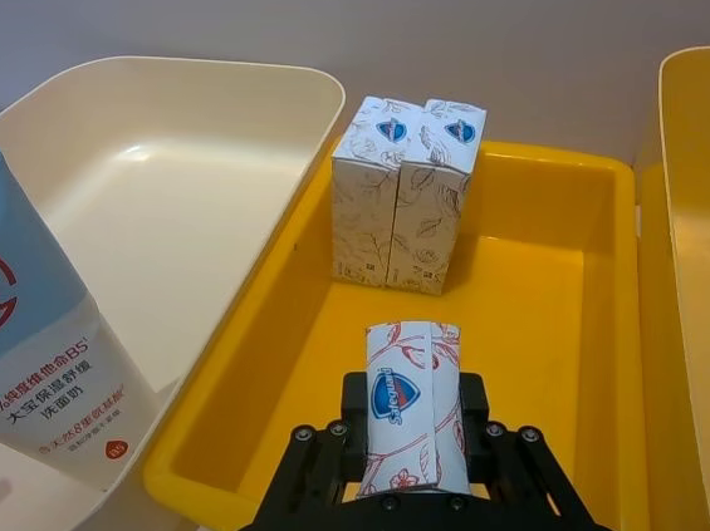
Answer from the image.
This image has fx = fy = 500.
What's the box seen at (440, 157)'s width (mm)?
34mm or so.
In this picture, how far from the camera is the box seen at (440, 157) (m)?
Roughly 0.240m.
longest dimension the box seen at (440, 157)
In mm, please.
close to 111mm
